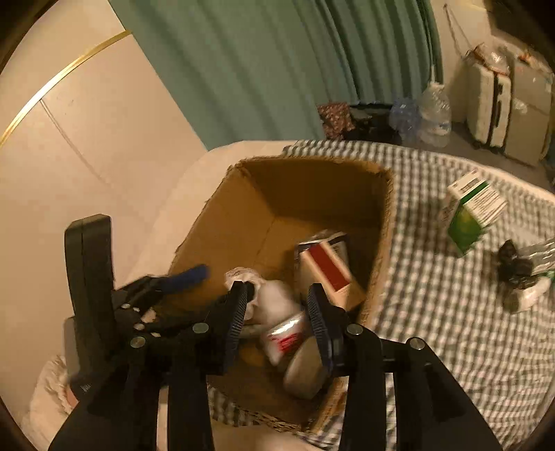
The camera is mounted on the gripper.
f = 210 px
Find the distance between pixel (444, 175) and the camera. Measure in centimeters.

29.3 centimeters.

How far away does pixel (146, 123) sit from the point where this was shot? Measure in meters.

0.457 meters.

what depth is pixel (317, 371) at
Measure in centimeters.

17.7 centimeters.

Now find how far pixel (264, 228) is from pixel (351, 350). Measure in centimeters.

31.2 centimeters.

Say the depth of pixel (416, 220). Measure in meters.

0.287 meters.

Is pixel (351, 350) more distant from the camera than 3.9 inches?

No.

